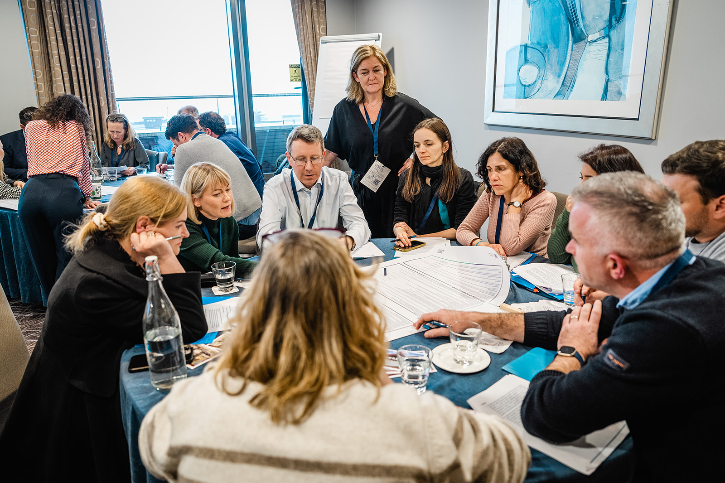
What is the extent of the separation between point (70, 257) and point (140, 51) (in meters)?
3.43

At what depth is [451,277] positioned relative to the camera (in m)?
1.89

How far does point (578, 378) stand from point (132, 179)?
1452 millimetres

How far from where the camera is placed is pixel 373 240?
2598 mm

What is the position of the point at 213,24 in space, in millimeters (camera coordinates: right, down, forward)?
(-1953, -2851, 6051)

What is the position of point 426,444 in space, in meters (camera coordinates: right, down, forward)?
(0.10, 0.30, 0.69)

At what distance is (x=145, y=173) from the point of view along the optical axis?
481 centimetres

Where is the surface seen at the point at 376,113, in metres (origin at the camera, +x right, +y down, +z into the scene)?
(0.11, -0.96, 3.47)

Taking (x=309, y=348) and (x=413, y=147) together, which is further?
(x=413, y=147)

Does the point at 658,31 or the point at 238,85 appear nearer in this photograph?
the point at 658,31

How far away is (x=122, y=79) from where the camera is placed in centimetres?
580

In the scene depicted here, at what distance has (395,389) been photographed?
0.73 m

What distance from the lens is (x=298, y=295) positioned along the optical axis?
76cm

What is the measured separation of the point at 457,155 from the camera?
4.61 meters

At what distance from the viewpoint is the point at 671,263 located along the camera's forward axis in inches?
39.0

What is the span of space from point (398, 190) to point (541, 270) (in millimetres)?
1302

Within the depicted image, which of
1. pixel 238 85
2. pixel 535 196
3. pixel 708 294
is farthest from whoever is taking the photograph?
pixel 238 85

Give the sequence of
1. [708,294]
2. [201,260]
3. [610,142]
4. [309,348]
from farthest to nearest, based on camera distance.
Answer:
[610,142], [201,260], [708,294], [309,348]

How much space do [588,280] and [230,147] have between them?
138 inches

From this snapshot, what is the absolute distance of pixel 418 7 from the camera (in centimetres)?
488

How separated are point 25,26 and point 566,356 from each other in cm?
625

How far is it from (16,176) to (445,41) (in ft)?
14.5

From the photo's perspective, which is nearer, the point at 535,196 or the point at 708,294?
the point at 708,294
